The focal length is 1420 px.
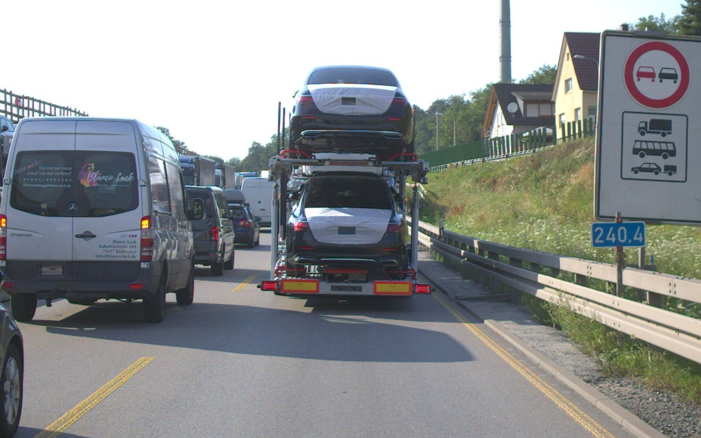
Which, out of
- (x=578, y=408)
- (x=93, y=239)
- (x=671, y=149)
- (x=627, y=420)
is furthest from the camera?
(x=93, y=239)

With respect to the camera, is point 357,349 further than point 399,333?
No

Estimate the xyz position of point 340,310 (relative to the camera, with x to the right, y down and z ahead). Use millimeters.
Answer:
(-159, 1375, 21448)

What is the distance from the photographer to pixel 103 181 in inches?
676

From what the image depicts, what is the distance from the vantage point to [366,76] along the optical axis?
20.7 m

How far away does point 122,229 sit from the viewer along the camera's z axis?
17161mm

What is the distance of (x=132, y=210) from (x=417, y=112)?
495cm

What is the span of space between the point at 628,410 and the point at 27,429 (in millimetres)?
4344

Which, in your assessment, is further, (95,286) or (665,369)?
(95,286)

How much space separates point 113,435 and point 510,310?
1252 centimetres

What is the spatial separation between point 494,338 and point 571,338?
2.99 feet

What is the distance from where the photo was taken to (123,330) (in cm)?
1745

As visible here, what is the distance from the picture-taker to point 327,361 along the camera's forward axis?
1426 centimetres

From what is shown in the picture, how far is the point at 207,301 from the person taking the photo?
2288cm

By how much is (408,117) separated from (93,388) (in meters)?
9.57

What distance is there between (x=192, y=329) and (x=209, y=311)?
310 cm

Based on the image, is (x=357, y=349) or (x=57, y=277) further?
(x=57, y=277)

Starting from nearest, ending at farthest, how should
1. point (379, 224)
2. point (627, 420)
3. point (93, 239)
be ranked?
point (627, 420), point (93, 239), point (379, 224)

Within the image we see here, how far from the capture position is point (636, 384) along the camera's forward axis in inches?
501

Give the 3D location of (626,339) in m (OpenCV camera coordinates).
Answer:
(2.80, 1.21, 14.44)

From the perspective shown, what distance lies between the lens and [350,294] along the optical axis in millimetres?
20852

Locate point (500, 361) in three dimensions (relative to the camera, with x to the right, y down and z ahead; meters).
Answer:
(1.51, 1.43, 14.31)

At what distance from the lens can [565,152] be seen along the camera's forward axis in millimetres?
79790
